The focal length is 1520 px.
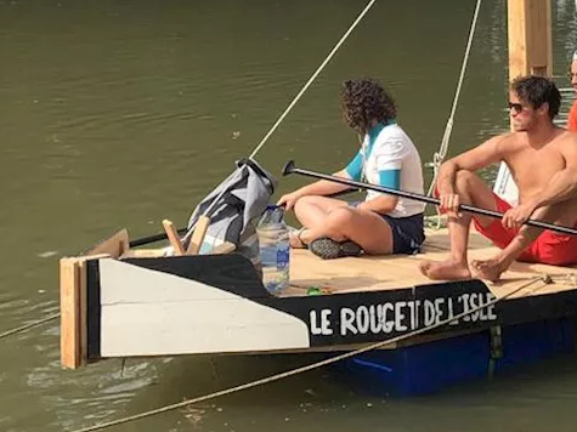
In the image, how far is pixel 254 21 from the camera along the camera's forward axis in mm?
23078

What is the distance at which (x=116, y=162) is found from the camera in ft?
41.0

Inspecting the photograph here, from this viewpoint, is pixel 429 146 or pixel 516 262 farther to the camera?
pixel 429 146

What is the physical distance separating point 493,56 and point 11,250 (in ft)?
33.5

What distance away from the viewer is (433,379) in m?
7.12

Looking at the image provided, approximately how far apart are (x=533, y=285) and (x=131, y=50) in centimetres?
1281

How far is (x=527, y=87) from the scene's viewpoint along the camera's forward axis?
24.4ft

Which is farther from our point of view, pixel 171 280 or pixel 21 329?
pixel 21 329

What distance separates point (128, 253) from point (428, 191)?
11.7ft

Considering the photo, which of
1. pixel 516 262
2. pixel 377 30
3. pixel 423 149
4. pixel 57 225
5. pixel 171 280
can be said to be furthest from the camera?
pixel 377 30

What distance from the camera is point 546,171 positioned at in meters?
7.55

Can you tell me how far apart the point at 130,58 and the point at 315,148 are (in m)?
6.14

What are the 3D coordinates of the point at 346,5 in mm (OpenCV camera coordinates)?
(986, -3582, 25777)

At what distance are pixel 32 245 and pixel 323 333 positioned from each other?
12.3 ft

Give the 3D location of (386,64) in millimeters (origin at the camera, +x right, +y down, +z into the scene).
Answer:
(1160, -1789, 17930)

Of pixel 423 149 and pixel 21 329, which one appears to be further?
pixel 423 149

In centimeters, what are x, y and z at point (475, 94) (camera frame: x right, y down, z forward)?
(195, -127, 1574)

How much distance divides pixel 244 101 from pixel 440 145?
279cm

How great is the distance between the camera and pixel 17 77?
56.6 feet

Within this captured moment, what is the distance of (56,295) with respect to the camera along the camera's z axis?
886 centimetres

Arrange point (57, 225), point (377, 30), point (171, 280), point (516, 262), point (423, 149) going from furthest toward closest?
point (377, 30), point (423, 149), point (57, 225), point (516, 262), point (171, 280)

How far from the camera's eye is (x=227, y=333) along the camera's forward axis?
262 inches

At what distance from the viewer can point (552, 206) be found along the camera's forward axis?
24.6ft
